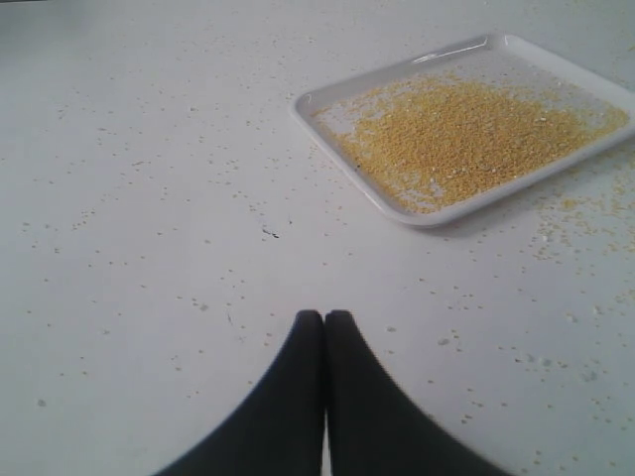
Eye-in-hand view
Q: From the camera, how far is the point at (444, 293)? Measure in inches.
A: about 11.4 inches
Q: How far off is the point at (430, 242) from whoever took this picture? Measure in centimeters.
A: about 31.9 centimeters
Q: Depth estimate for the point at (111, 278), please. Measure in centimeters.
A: about 30.7 centimeters
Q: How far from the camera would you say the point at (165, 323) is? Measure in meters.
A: about 0.281 meters
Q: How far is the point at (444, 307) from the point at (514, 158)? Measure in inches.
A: about 5.9 inches
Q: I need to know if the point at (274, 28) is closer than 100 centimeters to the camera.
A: yes
